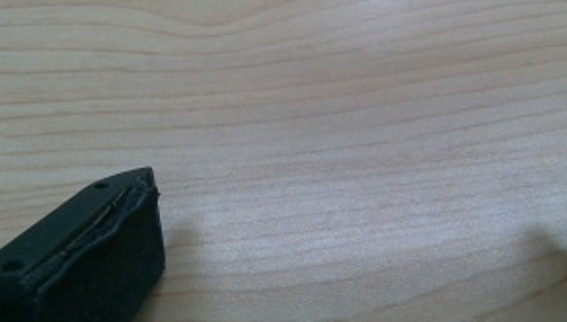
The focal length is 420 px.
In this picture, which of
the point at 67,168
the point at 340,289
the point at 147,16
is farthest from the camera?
the point at 147,16

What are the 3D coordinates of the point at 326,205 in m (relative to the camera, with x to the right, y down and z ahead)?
(0.011, 0.011, 0.107)

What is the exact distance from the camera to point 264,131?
12.0 cm

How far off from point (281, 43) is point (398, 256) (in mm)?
74

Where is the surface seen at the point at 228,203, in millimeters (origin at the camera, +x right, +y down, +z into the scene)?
(-14, 11, 111)

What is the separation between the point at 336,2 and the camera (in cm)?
13.9

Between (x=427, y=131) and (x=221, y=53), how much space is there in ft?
0.218

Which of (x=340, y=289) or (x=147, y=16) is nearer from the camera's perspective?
(x=340, y=289)

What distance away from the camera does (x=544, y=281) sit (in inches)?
3.64

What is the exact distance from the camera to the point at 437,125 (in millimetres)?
114

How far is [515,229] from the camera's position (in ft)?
0.324

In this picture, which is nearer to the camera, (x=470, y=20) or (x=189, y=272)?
(x=189, y=272)

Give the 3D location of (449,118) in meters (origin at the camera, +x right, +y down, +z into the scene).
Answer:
(0.047, -0.012, 0.115)

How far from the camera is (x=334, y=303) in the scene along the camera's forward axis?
0.096 meters

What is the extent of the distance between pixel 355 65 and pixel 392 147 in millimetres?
29

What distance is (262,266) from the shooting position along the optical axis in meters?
0.102

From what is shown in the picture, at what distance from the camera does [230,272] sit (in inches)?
4.03

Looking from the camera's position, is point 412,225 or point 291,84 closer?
point 412,225

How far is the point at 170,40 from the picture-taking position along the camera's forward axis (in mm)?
138

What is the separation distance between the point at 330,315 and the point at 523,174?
6.2cm

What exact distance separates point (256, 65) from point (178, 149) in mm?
34

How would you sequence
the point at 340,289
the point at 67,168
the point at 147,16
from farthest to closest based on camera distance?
the point at 147,16
the point at 67,168
the point at 340,289

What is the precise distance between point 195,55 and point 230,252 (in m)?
0.064
